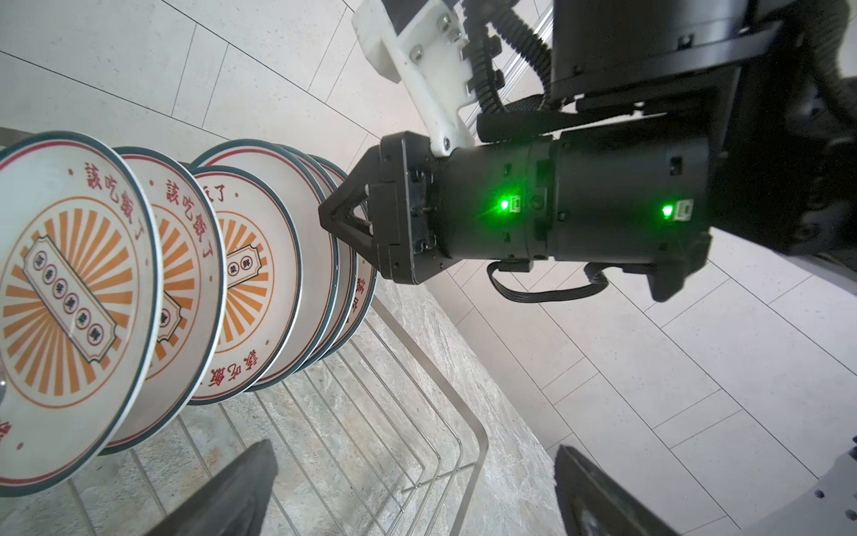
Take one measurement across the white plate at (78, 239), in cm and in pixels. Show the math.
Physical size ≈ 16.2 cm
Edges: (81, 135), (81, 466)
Apparent size = 466 − 135 = 331 px
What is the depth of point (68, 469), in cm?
14.4
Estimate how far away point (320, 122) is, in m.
0.555
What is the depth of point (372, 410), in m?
0.393
